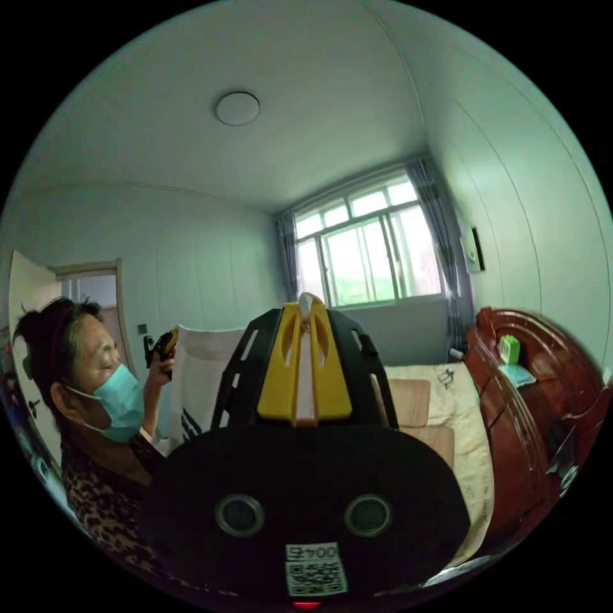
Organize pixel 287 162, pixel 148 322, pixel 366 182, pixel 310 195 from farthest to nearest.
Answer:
pixel 310 195 → pixel 366 182 → pixel 287 162 → pixel 148 322

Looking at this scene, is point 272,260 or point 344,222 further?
point 272,260

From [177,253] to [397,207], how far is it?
121.72 inches

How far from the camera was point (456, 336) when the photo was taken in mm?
1784

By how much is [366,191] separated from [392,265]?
1307 mm

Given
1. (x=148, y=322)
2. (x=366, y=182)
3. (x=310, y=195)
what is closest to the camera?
(x=148, y=322)

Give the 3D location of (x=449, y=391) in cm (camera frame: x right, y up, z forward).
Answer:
(108.6, -62.2, 102.9)

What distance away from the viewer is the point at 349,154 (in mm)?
1816

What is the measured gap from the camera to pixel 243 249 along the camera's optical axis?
269.3 centimetres

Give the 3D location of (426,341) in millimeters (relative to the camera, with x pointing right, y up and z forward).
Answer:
(1591, -408, 2075)

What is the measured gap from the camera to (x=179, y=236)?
186.2 centimetres

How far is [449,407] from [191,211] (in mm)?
3520

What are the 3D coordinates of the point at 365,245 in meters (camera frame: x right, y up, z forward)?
(0.909, 1.049, 2.668)

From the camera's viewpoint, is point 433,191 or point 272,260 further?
point 272,260

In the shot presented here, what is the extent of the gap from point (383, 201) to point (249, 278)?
245.8 cm

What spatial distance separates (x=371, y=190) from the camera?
2.386 meters

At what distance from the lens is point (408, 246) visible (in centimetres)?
221.6

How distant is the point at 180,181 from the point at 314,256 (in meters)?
2.489

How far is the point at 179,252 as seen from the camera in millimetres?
1872

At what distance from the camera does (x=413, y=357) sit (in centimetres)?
218.7

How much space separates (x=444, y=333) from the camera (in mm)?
1931

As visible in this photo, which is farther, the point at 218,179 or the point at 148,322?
the point at 218,179

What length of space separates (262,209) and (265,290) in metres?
1.579
